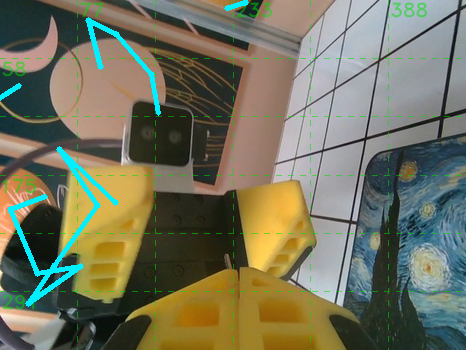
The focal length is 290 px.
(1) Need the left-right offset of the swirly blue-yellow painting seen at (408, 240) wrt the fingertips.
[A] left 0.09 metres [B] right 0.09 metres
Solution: B
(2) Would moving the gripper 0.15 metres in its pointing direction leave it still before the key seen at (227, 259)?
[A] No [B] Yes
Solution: A
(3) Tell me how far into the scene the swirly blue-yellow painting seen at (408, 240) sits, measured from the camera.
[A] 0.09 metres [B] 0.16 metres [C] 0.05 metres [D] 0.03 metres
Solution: B
